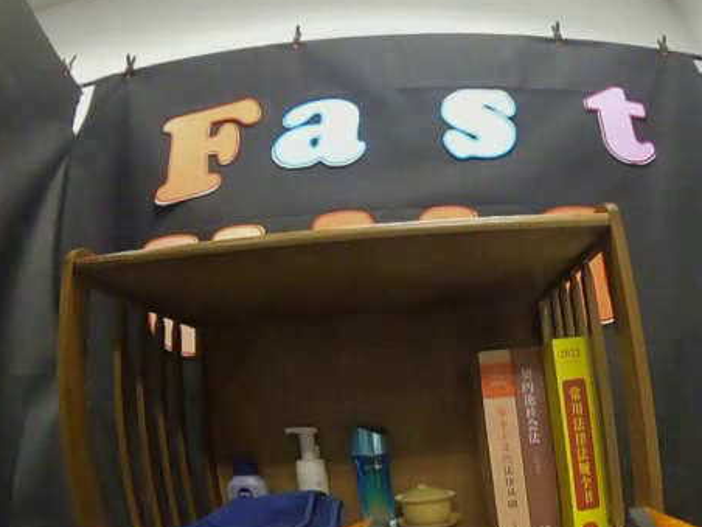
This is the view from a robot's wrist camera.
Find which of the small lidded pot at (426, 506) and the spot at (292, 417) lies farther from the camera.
The spot at (292, 417).
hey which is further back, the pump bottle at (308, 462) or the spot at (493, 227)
The pump bottle at (308, 462).
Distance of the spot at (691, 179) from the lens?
Roughly 130.6 centimeters.
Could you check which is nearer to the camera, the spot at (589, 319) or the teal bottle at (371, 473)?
The spot at (589, 319).
